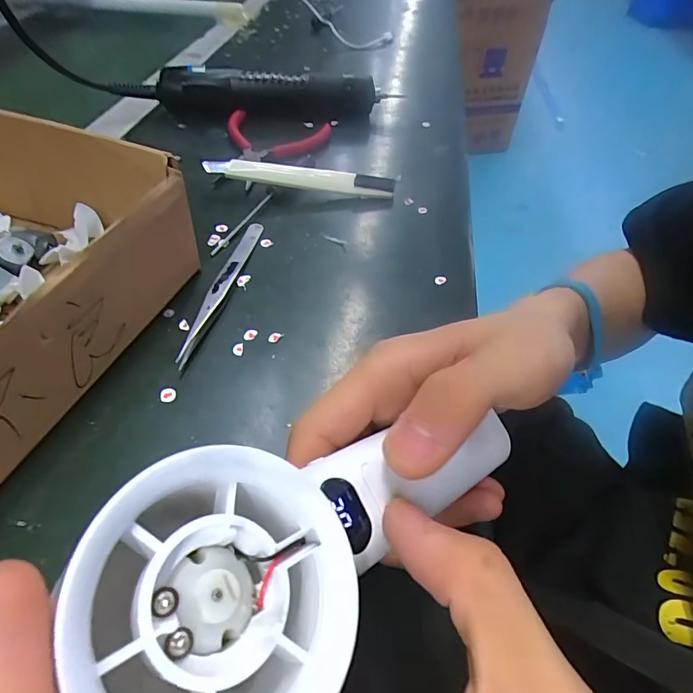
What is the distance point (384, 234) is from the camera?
312mm

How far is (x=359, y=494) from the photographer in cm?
12.7

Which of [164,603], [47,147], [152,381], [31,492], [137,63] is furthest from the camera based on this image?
[137,63]

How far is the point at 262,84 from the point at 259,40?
24.4cm

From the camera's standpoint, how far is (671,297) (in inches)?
11.94

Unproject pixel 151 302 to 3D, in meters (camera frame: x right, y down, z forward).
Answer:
(-0.106, -0.024, 0.237)

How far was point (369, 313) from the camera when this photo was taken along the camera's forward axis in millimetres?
261

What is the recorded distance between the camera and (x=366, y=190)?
33.1 cm

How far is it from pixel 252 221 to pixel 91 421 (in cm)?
17.0

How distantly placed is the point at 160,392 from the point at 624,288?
1.023 ft

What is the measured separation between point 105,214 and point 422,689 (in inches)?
11.18

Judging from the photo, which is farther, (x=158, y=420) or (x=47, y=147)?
(x=47, y=147)

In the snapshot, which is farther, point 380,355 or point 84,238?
point 84,238

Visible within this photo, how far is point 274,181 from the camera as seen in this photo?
1.040 feet

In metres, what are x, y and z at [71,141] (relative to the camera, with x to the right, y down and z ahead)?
(-0.153, -0.114, 0.241)

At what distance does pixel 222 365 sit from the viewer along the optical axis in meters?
0.231

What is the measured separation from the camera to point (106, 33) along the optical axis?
0.675 meters

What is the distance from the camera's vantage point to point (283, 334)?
0.803 ft

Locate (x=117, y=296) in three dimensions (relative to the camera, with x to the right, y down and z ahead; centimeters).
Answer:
(-11.0, -2.4, 20.8)

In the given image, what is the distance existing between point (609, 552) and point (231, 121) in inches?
18.03

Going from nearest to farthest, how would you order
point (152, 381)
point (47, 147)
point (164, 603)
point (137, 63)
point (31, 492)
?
1. point (164, 603)
2. point (31, 492)
3. point (152, 381)
4. point (47, 147)
5. point (137, 63)

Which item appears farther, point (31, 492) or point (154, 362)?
point (154, 362)

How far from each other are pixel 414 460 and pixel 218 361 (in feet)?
0.463
